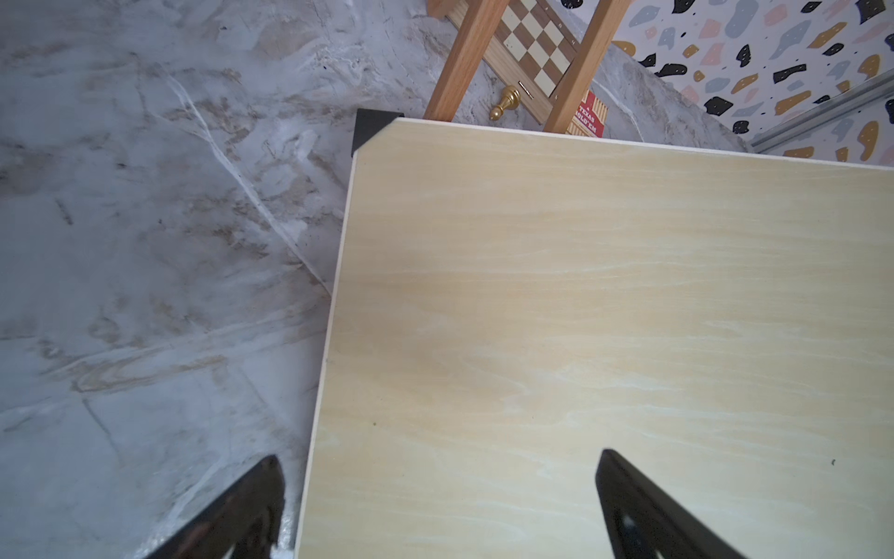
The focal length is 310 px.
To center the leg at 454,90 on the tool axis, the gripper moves 1cm right and 11cm up.
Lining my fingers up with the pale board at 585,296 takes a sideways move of 9cm right.
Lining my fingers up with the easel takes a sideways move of 12cm right.
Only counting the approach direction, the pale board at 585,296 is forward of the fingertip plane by 12cm.
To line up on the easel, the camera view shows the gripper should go up.
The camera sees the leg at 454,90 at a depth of 23cm.
